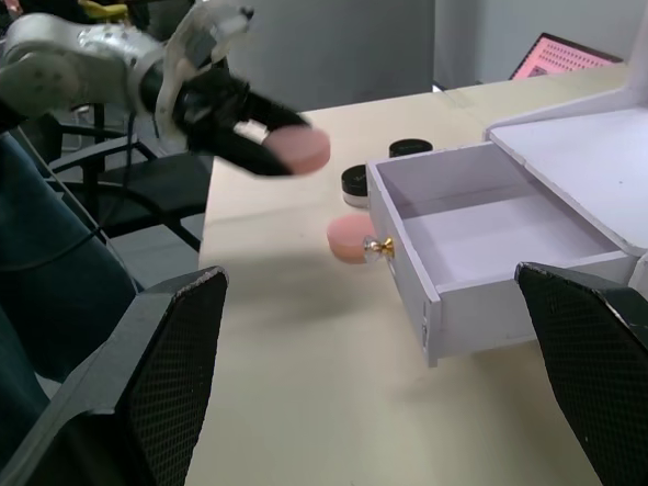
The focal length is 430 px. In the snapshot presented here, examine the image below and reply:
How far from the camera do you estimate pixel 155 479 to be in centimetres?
6.4

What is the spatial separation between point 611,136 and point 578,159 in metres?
0.044

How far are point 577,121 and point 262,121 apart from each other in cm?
23.8

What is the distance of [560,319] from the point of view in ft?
0.277

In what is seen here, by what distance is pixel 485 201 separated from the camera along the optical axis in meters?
0.312

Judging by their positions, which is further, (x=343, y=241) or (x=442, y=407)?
(x=343, y=241)

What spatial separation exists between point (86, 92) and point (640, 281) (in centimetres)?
38.7

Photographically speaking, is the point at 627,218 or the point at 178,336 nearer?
the point at 178,336

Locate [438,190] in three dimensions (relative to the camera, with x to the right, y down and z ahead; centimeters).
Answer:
(8.5, -3.9, 31.7)

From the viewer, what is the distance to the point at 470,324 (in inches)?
8.09

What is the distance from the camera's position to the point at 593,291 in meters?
0.074

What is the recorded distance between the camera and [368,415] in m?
0.266

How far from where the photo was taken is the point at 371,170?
0.290 metres

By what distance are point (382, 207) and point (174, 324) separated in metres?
0.210

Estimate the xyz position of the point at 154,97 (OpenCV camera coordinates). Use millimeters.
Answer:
(-127, -109, 322)

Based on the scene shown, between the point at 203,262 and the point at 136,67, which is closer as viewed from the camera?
the point at 136,67

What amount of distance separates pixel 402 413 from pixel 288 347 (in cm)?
9.5

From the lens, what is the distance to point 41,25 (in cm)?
31.9

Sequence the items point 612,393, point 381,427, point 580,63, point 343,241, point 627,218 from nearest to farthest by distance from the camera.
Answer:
point 612,393, point 627,218, point 381,427, point 343,241, point 580,63

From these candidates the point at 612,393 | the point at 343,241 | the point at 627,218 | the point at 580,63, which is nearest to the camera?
the point at 612,393

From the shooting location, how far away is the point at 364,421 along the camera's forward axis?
0.262 m

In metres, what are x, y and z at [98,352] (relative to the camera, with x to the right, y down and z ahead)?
(-0.034, 0.016, 0.064)

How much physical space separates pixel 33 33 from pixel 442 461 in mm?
395
